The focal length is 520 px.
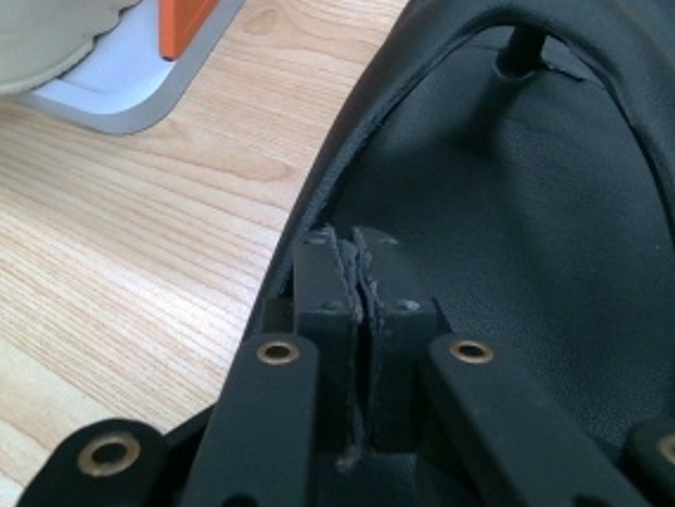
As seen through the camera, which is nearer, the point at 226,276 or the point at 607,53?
the point at 607,53

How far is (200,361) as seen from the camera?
154 millimetres

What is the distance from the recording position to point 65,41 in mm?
182

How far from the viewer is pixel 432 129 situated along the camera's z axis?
0.171 m

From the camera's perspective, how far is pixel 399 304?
8.1 centimetres

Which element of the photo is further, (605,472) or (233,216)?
(233,216)

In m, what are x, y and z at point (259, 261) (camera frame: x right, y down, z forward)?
(-0.025, 0.003, 0.164)

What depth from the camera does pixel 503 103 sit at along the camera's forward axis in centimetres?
17.0

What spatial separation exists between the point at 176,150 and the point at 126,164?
2.0 cm

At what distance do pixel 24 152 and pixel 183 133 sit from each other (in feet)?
0.217

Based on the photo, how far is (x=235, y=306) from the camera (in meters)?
0.159

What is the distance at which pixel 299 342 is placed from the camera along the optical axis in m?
0.074

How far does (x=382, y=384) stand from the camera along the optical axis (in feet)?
0.266

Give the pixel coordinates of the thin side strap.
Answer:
[351, 143]

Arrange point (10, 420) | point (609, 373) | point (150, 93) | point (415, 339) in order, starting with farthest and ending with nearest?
point (150, 93)
point (10, 420)
point (609, 373)
point (415, 339)

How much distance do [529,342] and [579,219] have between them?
1.56 inches

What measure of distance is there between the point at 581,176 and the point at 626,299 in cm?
4.1

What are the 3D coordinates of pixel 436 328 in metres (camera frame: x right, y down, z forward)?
(0.015, 0.011, 0.080)
